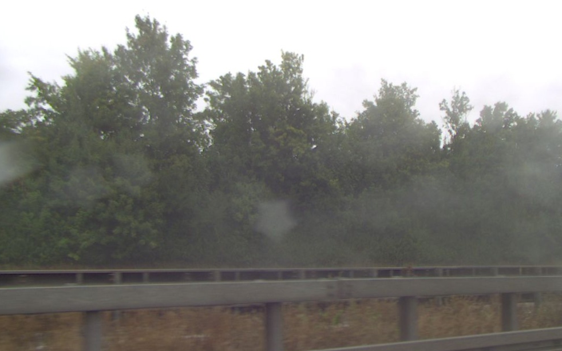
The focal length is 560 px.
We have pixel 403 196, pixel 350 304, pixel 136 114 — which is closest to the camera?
pixel 350 304

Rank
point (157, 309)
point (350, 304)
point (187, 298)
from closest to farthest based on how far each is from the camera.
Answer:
point (187, 298) → point (157, 309) → point (350, 304)

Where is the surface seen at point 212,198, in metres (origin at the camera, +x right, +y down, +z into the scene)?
(-3.73, 1.22, 30.74)

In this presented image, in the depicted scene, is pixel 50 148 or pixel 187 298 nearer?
pixel 187 298

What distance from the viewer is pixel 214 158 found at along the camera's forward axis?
109ft

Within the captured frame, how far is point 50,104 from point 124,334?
27.8m

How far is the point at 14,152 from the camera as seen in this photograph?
2940 cm

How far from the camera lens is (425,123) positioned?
45.2 metres

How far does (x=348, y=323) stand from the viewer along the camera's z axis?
642 centimetres

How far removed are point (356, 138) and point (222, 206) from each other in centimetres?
1291

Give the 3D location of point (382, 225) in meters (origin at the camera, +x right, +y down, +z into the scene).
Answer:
(6.76, 3.22, 37.38)

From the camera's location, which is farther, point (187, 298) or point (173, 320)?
point (173, 320)

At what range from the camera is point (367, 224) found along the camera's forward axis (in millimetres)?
36910

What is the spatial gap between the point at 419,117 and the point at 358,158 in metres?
5.69

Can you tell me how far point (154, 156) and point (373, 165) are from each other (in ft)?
48.8

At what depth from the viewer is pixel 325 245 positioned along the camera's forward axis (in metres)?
34.7

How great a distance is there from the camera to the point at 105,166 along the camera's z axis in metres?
27.4

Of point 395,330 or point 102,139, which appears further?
point 102,139

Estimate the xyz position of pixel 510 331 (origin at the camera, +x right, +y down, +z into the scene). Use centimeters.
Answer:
(208, 135, 497)

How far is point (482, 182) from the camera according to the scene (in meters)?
43.2

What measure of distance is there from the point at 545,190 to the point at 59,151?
120ft

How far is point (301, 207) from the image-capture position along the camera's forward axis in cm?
3496

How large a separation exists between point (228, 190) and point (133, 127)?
6159 mm
